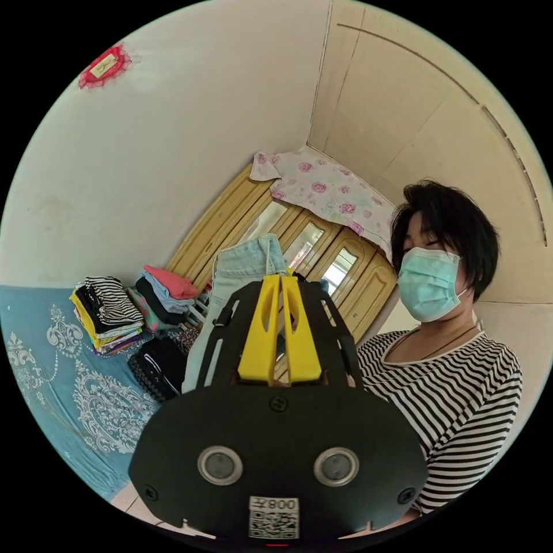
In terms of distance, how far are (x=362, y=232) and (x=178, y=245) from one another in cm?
182.9

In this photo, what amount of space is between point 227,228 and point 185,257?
51.7cm

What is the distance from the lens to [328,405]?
0.046m

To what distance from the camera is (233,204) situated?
1.485 m

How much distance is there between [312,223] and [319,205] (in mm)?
193

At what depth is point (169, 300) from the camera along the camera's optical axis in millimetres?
1100

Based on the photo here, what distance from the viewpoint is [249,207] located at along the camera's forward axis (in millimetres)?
1490

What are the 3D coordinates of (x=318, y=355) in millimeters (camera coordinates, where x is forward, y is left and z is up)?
(69, -18, -34)

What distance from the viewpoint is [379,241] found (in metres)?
1.335

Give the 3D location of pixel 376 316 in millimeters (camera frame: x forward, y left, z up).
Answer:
(1434, -969, -342)

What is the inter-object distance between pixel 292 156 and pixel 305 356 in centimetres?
197.9

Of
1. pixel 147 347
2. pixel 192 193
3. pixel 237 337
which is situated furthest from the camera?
pixel 192 193

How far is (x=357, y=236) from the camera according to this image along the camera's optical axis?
1.481m

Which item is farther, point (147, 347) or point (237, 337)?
point (147, 347)

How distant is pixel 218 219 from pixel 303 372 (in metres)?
1.690

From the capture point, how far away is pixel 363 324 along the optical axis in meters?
1.427

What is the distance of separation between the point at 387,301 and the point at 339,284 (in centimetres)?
55.7

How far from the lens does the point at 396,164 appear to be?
1.272 m

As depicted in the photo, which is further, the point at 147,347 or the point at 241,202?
the point at 241,202

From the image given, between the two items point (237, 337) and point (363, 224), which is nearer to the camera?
point (237, 337)

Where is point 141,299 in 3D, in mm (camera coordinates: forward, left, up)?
(1012, 1106, -136)

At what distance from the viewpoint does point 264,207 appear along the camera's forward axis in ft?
4.895

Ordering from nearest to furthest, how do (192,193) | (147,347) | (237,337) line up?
(237,337) < (147,347) < (192,193)
